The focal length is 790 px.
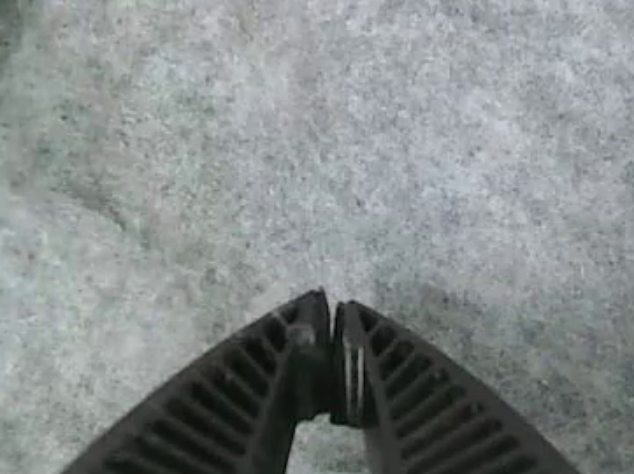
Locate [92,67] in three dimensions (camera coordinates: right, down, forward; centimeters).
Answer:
(-4.8, -3.6, 17.3)

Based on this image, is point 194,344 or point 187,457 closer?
point 187,457

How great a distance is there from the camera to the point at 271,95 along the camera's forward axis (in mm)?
172

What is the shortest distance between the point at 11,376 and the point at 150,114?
0.189 feet

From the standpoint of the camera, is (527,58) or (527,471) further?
(527,58)

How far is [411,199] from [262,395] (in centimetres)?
6.9

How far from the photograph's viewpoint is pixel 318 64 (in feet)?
0.57

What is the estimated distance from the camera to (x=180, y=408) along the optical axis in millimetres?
102

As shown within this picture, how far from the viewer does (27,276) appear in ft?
0.53

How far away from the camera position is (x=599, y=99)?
172 mm

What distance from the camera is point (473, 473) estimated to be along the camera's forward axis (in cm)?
8.9

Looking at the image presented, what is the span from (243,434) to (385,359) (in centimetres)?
2.4

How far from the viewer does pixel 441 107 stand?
17.1 centimetres

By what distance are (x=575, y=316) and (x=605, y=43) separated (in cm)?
6.5

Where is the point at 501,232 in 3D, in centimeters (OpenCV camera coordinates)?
(3.9, -0.1, 16.4)

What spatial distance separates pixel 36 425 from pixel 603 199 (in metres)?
0.12

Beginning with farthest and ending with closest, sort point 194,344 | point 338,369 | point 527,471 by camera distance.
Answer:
1. point 194,344
2. point 338,369
3. point 527,471

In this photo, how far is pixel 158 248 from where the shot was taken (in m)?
0.16

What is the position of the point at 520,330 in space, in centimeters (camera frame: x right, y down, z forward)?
(4.1, 1.9, 15.9)

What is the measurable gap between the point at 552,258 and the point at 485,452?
0.08m

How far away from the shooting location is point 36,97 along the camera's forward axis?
0.560 feet

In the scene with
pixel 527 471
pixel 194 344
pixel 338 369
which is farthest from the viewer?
pixel 194 344

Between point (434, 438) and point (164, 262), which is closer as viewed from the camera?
point (434, 438)
